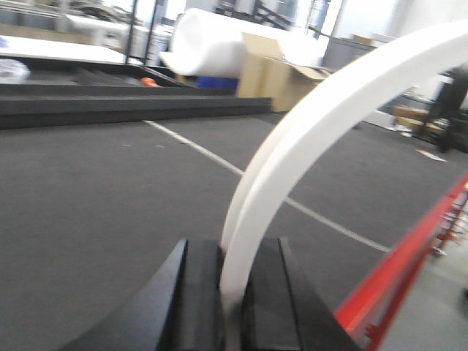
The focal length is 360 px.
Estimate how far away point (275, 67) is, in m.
1.867
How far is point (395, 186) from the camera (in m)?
1.213
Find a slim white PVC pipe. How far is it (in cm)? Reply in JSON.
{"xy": [329, 110], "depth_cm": 8.7}
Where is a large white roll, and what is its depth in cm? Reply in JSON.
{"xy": [212, 47], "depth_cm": 199.0}
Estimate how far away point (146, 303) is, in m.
0.085
